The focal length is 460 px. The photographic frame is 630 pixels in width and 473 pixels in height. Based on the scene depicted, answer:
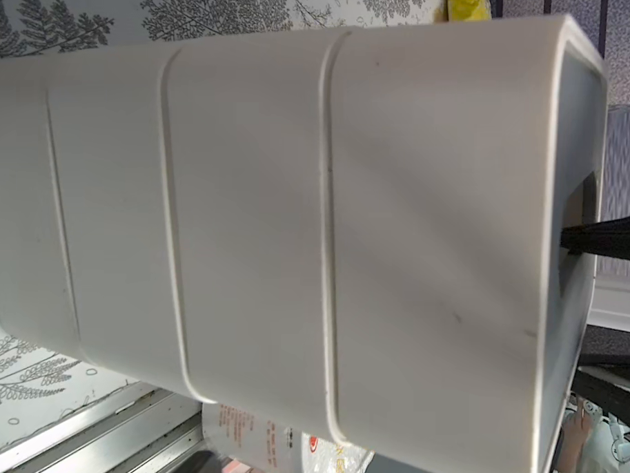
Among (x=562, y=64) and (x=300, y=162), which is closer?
(x=562, y=64)

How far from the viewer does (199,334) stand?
16.8cm

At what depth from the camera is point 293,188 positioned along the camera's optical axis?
0.132m

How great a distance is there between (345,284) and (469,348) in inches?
1.45

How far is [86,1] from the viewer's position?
260 mm

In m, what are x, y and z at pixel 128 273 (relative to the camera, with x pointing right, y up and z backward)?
(-0.060, -0.011, -0.184)

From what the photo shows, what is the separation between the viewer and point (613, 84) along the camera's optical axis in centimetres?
64.5

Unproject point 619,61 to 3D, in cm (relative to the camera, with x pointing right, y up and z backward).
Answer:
(48.1, 26.2, -63.3)

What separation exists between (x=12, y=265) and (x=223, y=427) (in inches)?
6.11

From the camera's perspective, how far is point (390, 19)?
1.572ft

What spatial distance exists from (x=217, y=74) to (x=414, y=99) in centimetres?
6.4

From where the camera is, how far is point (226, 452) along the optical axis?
332 mm

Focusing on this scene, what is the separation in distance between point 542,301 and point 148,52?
0.142m

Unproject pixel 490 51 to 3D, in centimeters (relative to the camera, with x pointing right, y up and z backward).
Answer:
(3.9, 3.9, -9.6)

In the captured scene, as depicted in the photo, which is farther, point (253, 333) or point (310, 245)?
point (253, 333)

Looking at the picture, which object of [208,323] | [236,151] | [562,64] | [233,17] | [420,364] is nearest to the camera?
[562,64]

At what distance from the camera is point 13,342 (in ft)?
0.850

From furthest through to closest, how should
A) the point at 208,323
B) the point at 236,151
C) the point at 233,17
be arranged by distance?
1. the point at 233,17
2. the point at 208,323
3. the point at 236,151

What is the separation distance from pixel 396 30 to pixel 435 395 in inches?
3.47

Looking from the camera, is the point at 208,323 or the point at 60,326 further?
the point at 60,326

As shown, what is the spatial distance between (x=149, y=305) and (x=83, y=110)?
0.215ft

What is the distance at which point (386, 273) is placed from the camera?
0.119 metres

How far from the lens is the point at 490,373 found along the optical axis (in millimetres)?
107
